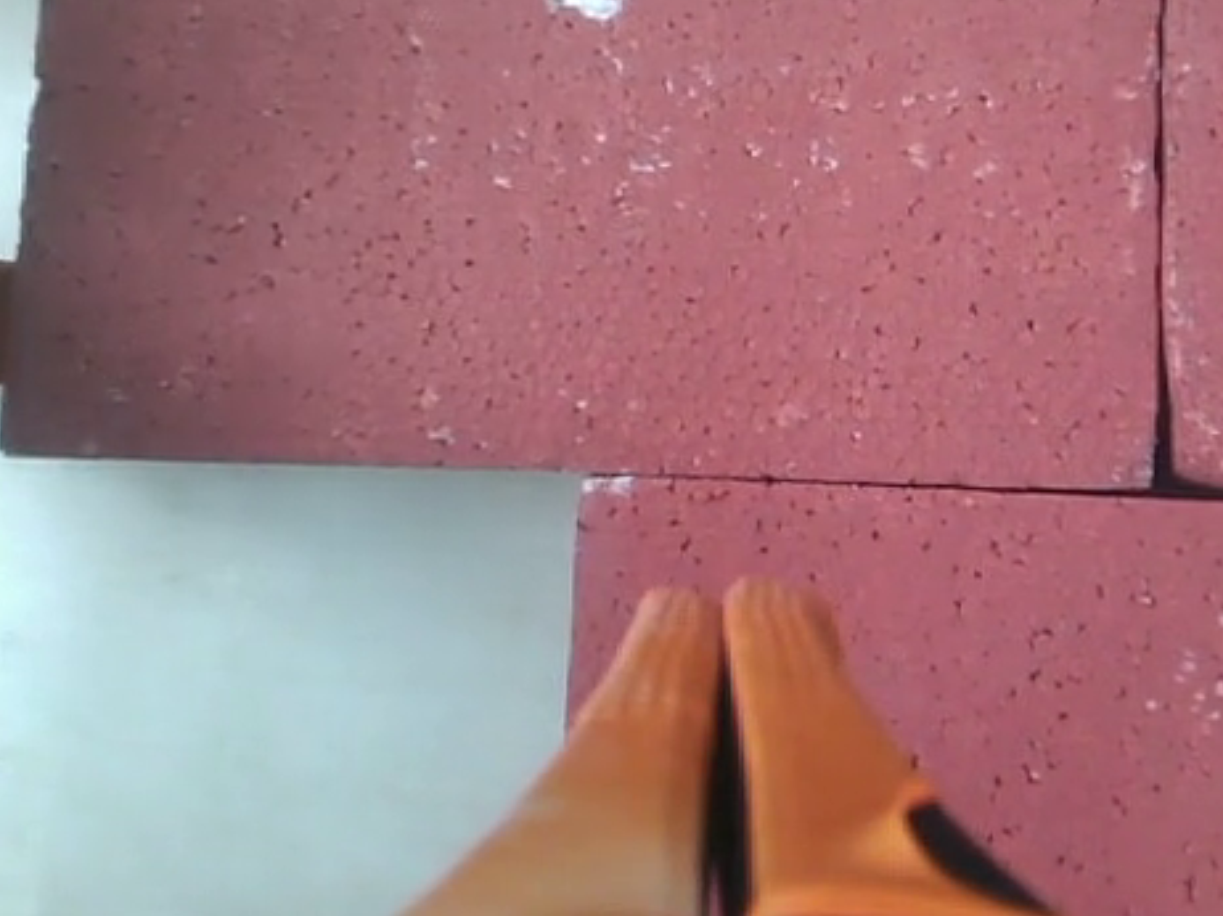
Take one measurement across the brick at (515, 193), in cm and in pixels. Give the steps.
Physical size ≈ 23.5 cm
Opposite edges: (30, 193), (1152, 193)
Apparent size = 1152 − 30 = 1122 px
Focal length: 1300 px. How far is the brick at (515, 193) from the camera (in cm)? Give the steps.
Distance from the camera = focal length × physical size / apparent size = 1300 × 23.5 / 1122 = 27.2 cm
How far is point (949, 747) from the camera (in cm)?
24.8
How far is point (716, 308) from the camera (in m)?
0.26
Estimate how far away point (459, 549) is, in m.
0.31
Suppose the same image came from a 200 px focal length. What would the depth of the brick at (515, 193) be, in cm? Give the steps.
Distance from the camera = focal length × physical size / apparent size = 200 × 23.5 / 1122 = 4.2 cm
